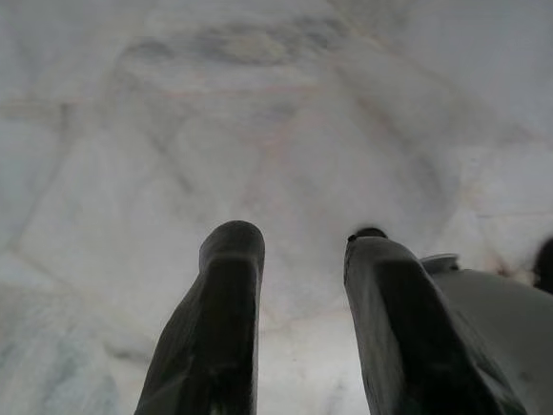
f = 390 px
Determine the distance from the point at column 136, row 156 to the point at column 294, row 193. (Unit: metres) No need to be exact.
Answer: Roughly 0.27 meters in a straight line.
How far off is the point at column 91, row 192 from whoever took this picture? (Unit: metres) No need to be exact.
Answer: Maybe 0.65 meters.
Find the real distance, not the image one, between the point at column 91, row 192 and the point at column 55, row 150. (Unit: metres) No need to be exact.
Answer: ~0.10 meters
Camera-to-point at column 41, row 338 range? (Unit: metres) No need to be exact.
Answer: I'd estimate 0.65 meters.
How much is the distance from the point at column 321, row 402 to the point at column 174, row 211? (Unit: metres) No need to be exact.
Answer: Straight line: 0.39 meters.
Depth estimate for the point at column 136, row 156, please. (Unit: metres) No need to be exact.
Answer: It's 0.65 meters away.
